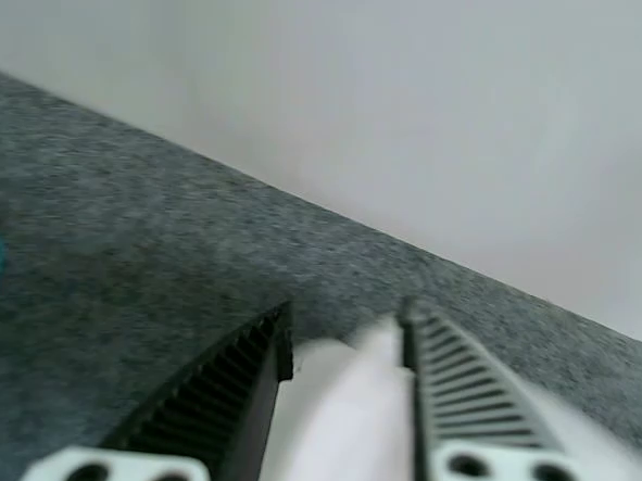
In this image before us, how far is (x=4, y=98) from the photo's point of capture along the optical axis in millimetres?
259

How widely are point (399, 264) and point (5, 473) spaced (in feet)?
0.66

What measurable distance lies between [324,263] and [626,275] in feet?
0.63

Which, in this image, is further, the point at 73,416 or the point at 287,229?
the point at 287,229

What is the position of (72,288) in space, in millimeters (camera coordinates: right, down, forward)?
(-111, 21, 219)

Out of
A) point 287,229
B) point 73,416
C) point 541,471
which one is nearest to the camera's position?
point 541,471

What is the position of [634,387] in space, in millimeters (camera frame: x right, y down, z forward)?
(178, 83, 284)

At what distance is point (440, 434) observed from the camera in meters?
0.08

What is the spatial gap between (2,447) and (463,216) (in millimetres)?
252

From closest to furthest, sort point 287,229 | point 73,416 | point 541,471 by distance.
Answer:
point 541,471 → point 73,416 → point 287,229

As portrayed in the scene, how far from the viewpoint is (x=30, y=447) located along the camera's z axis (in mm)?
185

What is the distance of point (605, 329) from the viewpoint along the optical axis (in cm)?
30.1

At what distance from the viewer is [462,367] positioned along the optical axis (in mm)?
100

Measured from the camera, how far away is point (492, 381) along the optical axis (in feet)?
0.31

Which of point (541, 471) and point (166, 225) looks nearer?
point (541, 471)

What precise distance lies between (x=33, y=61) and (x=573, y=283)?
34.7cm

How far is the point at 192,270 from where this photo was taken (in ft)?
0.79

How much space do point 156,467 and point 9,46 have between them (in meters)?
0.29

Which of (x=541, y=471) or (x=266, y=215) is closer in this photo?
(x=541, y=471)

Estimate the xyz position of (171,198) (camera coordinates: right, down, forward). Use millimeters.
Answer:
(-78, -22, 256)

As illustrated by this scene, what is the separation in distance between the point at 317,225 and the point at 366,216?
37 mm

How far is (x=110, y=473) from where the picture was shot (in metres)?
0.07

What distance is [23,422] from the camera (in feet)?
0.62
